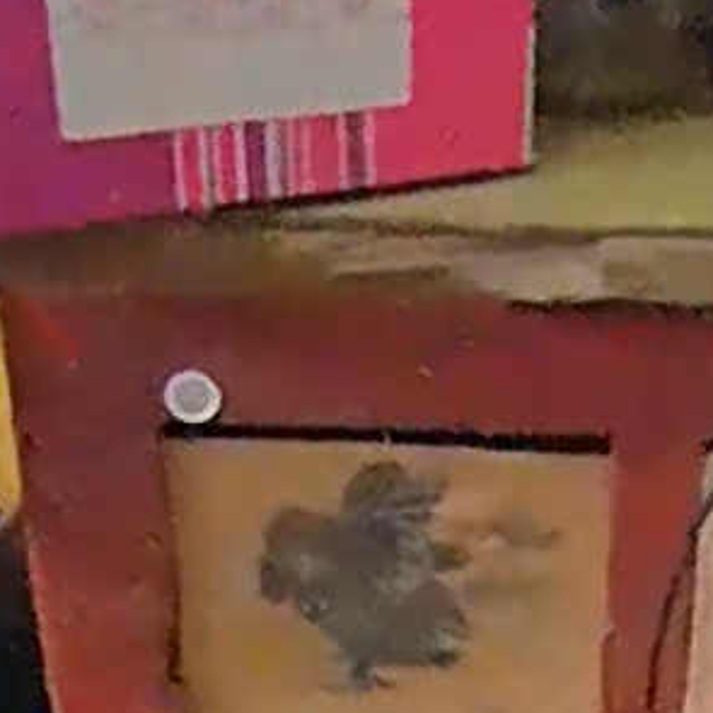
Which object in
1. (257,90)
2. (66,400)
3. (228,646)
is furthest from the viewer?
(228,646)

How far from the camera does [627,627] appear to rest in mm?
467

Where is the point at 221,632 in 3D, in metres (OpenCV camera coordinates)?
(-0.042, 0.086, 0.487)

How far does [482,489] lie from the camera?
1.498 feet

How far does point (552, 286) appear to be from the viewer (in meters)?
0.41

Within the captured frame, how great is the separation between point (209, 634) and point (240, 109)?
175mm

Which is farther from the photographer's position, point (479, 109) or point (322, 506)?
point (322, 506)

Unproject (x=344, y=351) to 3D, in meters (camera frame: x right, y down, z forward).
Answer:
(-0.003, -0.001, 0.435)

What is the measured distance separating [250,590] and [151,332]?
0.10 metres

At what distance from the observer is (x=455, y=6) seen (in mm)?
407

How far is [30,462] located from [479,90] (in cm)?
16.5

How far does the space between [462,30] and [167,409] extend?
0.13m

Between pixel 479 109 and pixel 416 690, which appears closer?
pixel 479 109

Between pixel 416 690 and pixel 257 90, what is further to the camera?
pixel 416 690

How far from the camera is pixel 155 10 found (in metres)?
0.37

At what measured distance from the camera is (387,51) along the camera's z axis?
15.95 inches

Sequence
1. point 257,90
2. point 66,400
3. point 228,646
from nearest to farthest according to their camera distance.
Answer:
1. point 257,90
2. point 66,400
3. point 228,646

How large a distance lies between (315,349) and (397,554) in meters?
0.07

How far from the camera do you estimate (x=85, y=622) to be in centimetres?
48.2

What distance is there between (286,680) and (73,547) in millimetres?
79

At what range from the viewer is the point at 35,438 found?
17.64 inches

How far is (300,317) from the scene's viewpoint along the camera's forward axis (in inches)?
16.80

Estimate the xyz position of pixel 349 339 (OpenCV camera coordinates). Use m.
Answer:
(-0.002, -0.005, 0.431)
